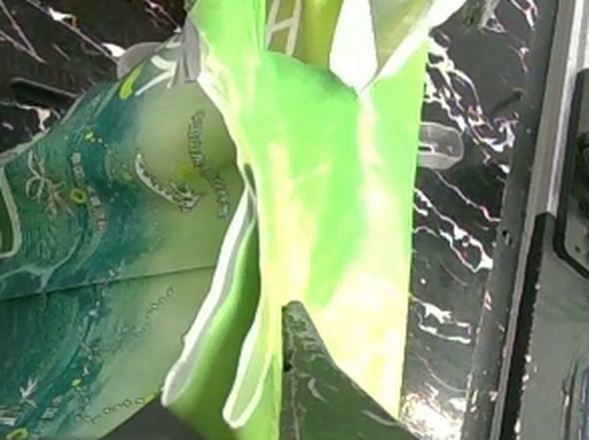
| closer one (the spot at pixel [493, 420], the spot at pixel [378, 105]) | The spot at pixel [378, 105] |
| viewer distance to the spot at pixel [358, 61] | 18.5 cm |
| distance camera to the spot at pixel [312, 163] | 16.7 cm |
